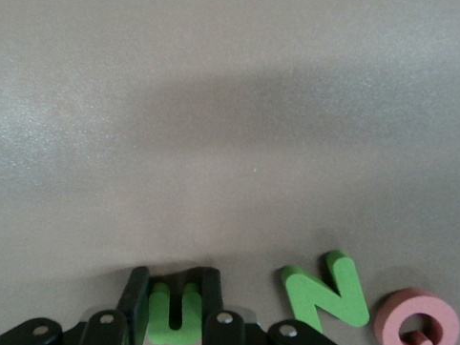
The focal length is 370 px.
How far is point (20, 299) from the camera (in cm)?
16.0
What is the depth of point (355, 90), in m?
0.150
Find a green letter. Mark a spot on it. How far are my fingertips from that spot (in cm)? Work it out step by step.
Where the fingertips would meet: at (174, 304), depth ≈ 16.4 cm
Green letter: at (310, 294), depth ≈ 15.2 cm
Ahead = object depth − fingertip depth = 15.2 − 16.4 = -1.2 cm
Right of the fingertips ≈ 5.7 cm
Down from the fingertips ≈ -0.9 cm
Total distance = √(ahead² + right² + down²) = √((-1.2)² + 5.7² + (-0.9)²) = 5.9 cm
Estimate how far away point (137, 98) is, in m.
0.150
